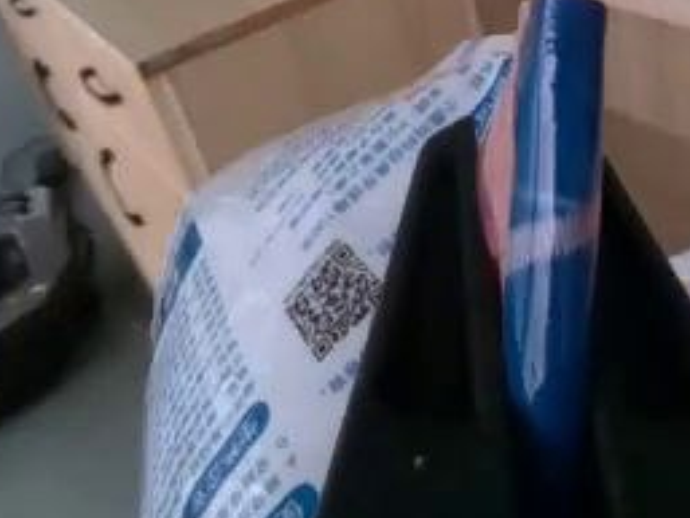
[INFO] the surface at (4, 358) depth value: 189.6 centimetres
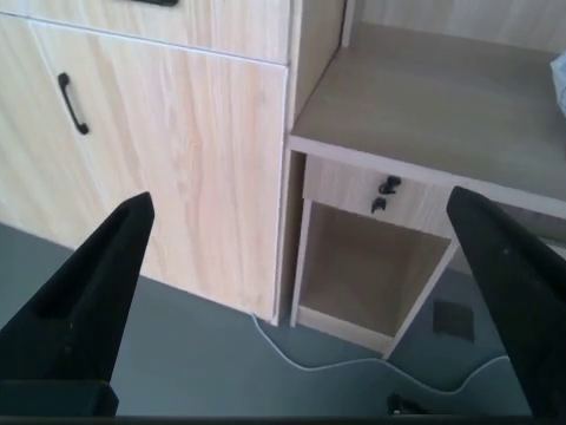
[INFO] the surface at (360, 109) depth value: 66.6 centimetres
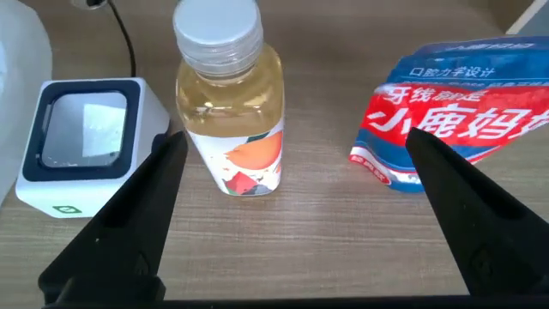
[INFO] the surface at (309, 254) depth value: 25.2 centimetres
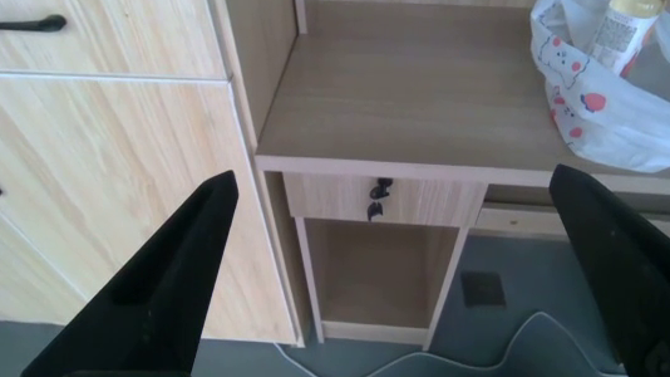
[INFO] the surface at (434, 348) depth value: 103.5 centimetres
